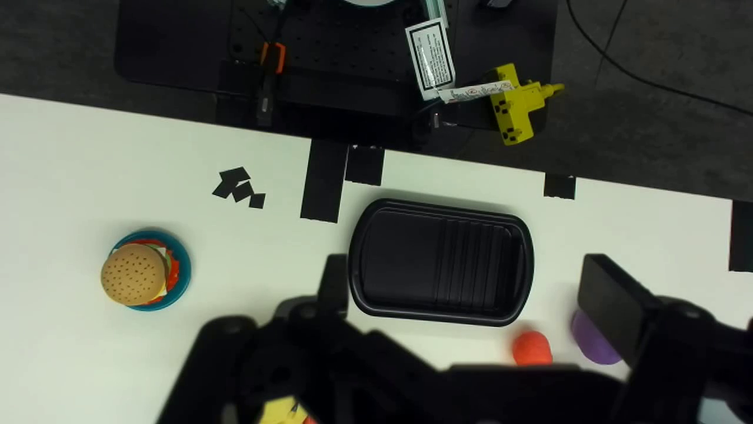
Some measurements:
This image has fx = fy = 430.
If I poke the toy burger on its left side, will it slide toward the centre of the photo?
yes
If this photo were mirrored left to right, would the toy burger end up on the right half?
yes
